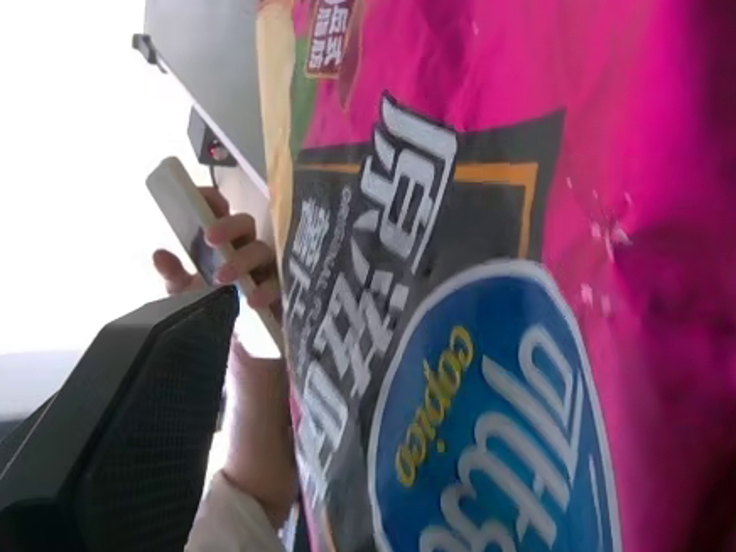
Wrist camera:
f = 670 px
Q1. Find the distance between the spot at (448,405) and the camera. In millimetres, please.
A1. 85 mm

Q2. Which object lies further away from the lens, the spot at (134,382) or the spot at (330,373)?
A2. The spot at (330,373)

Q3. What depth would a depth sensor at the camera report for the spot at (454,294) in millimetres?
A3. 86 mm

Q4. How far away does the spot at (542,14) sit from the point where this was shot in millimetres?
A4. 73 mm

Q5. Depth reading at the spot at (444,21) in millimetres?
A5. 92 mm

